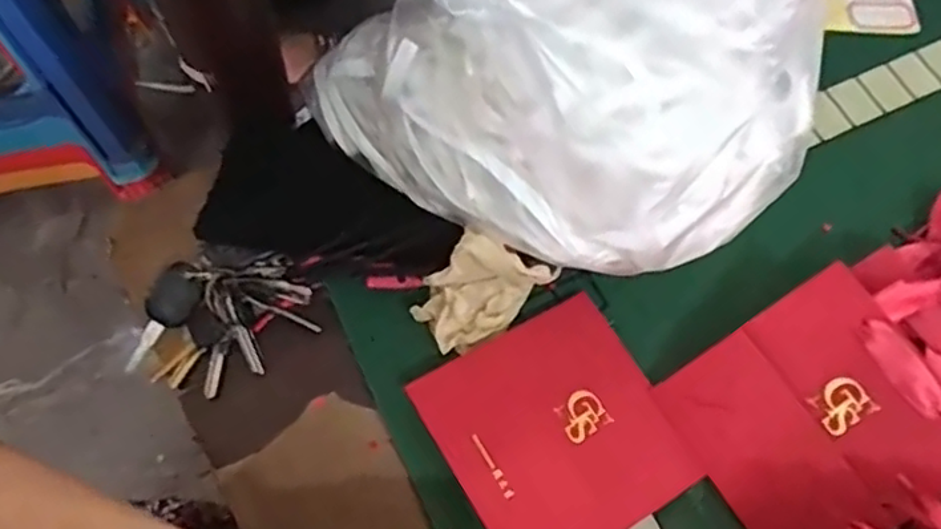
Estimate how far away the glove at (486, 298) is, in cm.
48.5
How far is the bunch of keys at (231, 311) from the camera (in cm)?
50.0
